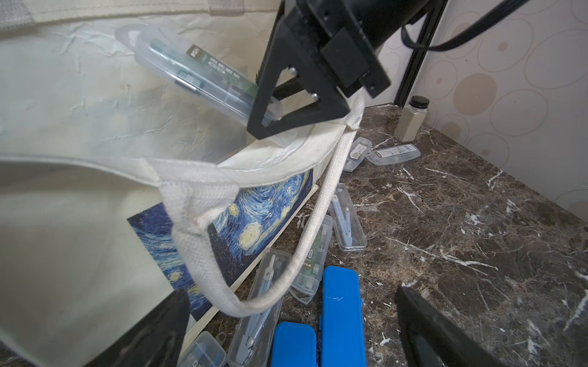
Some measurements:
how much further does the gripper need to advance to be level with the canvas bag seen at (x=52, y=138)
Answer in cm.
10.5 centimetres ahead.
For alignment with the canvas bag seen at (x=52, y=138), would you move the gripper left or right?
Left for the canvas bag seen at (x=52, y=138).
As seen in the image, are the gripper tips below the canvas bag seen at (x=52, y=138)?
Yes.
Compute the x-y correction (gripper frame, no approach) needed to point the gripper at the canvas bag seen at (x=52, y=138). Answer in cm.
You'd move 19.8 centimetres left and 4.2 centimetres up.
